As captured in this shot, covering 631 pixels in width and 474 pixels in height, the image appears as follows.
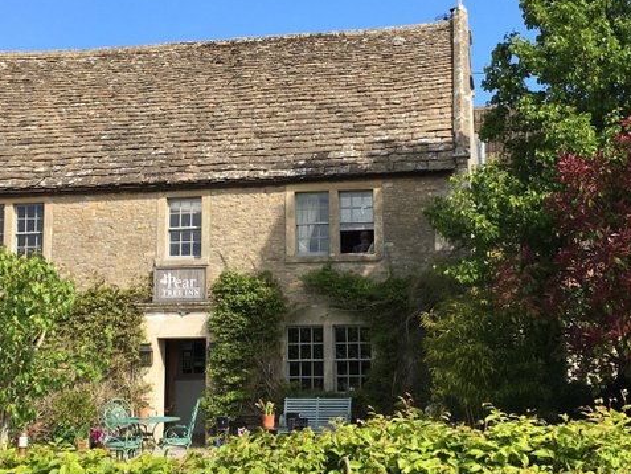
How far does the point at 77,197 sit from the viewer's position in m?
20.1

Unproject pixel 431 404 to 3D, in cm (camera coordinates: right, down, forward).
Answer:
(195, 280, 1471)

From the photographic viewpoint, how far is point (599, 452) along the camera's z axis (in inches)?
201

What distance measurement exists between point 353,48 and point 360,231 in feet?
20.7

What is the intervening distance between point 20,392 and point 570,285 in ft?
24.5

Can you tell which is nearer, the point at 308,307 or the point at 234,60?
the point at 308,307

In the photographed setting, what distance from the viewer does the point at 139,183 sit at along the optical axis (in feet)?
64.4

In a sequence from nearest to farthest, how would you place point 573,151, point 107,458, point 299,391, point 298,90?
point 107,458 < point 573,151 < point 299,391 < point 298,90

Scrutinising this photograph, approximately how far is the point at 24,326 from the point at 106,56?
578 inches

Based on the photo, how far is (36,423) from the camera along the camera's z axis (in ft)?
54.9

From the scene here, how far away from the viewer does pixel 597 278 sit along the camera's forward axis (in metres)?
11.2

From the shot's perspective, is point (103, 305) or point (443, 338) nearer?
point (443, 338)

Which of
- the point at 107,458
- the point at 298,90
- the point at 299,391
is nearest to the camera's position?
the point at 107,458

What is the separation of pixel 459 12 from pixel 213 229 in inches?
337

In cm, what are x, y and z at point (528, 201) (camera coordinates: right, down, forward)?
(334, -55, 1358)

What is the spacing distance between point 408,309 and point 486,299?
4.43m

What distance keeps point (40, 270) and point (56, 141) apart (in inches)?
412

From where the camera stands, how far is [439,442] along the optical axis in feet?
17.0

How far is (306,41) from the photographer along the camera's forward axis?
2347 cm

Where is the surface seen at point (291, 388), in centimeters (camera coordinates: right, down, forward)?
(-49, 316, 1837)

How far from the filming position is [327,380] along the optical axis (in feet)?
60.7

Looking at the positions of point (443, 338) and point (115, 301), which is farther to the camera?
point (115, 301)

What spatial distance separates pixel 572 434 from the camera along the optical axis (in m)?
5.26
